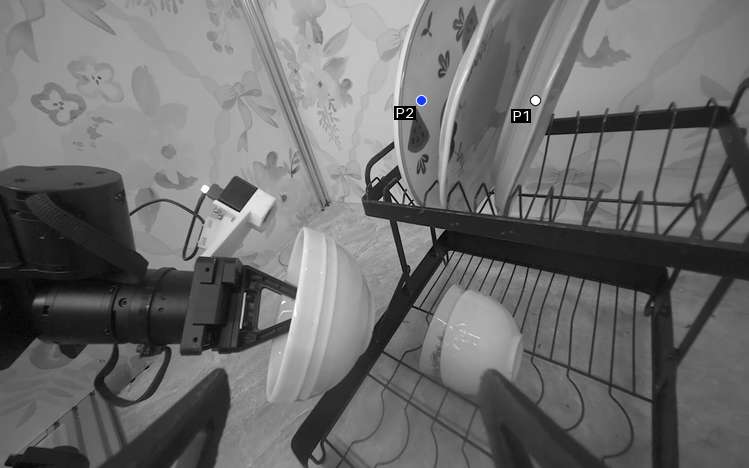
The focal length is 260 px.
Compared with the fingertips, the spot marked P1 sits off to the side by 11.1 cm to the right.
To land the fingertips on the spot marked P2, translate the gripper 6.2 cm to the right, 8.2 cm up and 19.3 cm forward.
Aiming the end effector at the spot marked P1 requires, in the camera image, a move up.
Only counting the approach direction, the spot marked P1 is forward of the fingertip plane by 11.1 cm.
